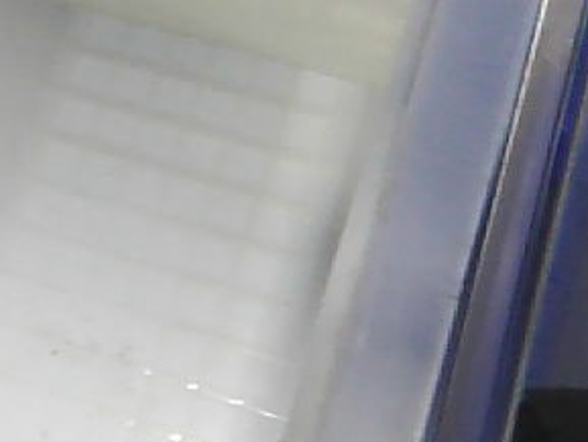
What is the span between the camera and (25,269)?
36.8 centimetres

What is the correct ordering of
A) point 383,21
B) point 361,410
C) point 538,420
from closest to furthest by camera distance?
point 538,420
point 361,410
point 383,21

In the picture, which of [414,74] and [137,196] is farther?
[137,196]

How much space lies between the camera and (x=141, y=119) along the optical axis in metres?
0.378

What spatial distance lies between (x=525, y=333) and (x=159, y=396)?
12.7 centimetres

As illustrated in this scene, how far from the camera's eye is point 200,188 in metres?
0.369

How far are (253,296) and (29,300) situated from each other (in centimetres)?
8.3

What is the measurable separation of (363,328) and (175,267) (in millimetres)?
224

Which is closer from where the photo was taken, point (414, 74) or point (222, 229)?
point (414, 74)

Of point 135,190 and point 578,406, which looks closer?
point 578,406

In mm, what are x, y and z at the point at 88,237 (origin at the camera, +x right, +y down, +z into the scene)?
(-76, 6, 369)

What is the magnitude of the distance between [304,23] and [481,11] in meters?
0.167

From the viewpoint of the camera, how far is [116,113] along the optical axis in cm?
37.9

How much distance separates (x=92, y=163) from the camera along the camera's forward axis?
376 millimetres

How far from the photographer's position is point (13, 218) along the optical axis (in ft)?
1.227

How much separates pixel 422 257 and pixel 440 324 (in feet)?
0.035

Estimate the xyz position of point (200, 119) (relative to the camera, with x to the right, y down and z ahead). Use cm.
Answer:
(-3.5, -3.8, 37.5)

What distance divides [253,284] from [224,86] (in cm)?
7.6

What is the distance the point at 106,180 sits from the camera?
374 mm

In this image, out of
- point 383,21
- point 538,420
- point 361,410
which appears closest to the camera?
point 538,420

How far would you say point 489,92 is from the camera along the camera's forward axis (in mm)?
160

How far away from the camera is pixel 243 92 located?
37.4 cm

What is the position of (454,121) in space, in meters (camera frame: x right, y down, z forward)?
(0.025, -0.016, 0.158)
